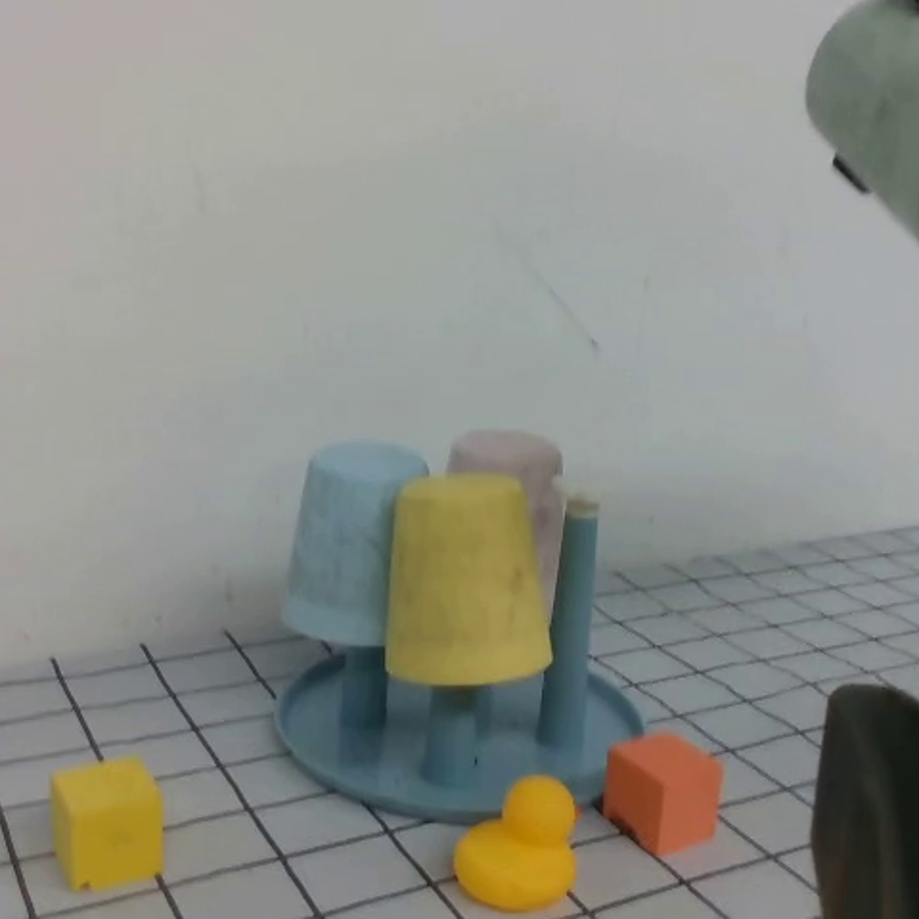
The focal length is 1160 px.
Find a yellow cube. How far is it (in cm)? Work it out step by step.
Location: (106, 803)
Opposite edges: (52, 824), (161, 824)
Size in the image = 161 - 52 = 109 px
True size ≈ 4.3 cm
Distance from the camera = focal length * true size / size in the image = 1160 * 4.3 / 109 = 45.8 cm
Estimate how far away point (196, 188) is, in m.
0.656
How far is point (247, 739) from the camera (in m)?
0.604
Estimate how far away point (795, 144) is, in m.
0.897
